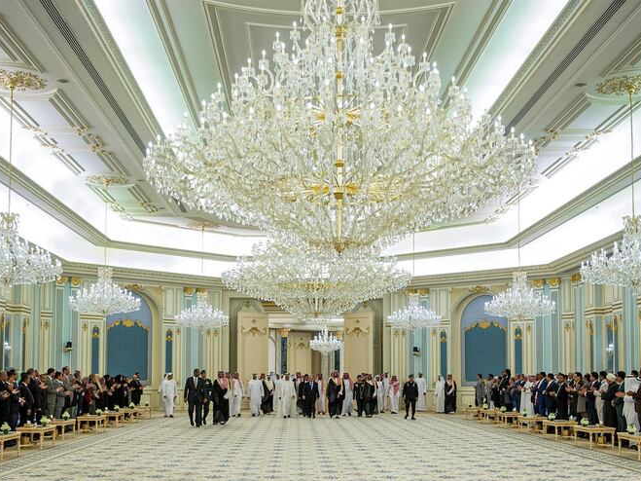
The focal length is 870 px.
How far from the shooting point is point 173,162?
392 inches

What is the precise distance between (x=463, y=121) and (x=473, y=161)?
1.47ft

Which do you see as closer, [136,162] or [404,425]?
[136,162]

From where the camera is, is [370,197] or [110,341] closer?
[370,197]

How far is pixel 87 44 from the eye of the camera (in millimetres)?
9909

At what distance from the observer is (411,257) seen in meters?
27.4

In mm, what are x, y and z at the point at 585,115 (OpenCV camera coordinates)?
(4083, -1929, 13419)

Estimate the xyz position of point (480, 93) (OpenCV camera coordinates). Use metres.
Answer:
(2.41, -2.20, 13.08)

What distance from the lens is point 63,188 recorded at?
1907 cm

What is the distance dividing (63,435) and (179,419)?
6.65 metres

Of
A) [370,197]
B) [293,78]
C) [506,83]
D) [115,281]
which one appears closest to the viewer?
[293,78]

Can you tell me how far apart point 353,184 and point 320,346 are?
22.6 meters

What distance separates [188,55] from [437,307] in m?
16.5

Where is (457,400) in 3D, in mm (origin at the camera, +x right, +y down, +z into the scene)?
(4118, 4805, 26179)

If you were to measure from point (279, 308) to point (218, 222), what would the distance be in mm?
5721

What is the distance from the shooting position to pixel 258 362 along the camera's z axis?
93.7 ft

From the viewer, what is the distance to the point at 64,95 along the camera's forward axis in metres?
12.0

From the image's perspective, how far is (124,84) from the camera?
11.3m

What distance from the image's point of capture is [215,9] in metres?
10.1

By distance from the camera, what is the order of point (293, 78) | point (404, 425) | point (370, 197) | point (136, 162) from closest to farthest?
point (293, 78) → point (370, 197) → point (136, 162) → point (404, 425)

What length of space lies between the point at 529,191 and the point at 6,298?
39.2 ft

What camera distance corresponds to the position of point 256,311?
28.6 metres
